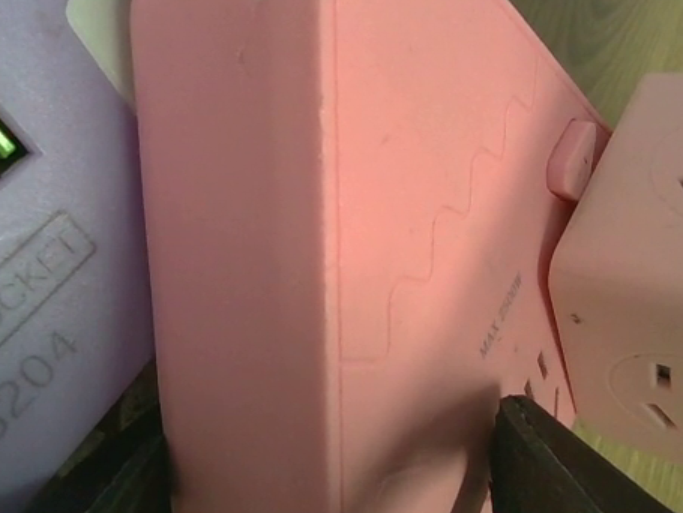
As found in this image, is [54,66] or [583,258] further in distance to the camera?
[583,258]

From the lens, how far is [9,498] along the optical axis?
6.7cm

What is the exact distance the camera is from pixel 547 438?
77mm

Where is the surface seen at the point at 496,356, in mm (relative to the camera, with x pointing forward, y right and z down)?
(95, 25, 16)

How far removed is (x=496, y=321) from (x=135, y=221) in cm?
5.6

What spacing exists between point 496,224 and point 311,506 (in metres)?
0.049

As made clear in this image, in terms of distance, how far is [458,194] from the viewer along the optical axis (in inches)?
3.07

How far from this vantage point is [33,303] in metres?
0.066

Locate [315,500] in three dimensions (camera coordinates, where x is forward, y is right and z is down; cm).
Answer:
(6.3, -0.3, 2.6)

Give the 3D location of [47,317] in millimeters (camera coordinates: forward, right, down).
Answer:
(67, -34, 7)

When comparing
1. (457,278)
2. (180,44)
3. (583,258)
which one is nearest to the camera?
(180,44)

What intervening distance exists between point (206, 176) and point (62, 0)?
2.8 centimetres

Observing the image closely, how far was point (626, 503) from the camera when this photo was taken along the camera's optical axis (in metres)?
0.062

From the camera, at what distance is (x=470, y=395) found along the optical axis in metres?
0.088

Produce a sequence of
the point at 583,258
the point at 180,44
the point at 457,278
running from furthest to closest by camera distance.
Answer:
the point at 583,258 > the point at 457,278 > the point at 180,44

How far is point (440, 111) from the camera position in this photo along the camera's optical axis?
2.83 inches

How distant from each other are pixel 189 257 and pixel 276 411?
19mm

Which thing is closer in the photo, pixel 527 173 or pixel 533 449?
pixel 533 449

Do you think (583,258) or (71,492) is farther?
(583,258)

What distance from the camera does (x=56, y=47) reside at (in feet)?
0.215

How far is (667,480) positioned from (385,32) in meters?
0.190

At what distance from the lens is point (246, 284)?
6.0cm

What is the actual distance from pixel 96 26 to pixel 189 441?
0.050 meters
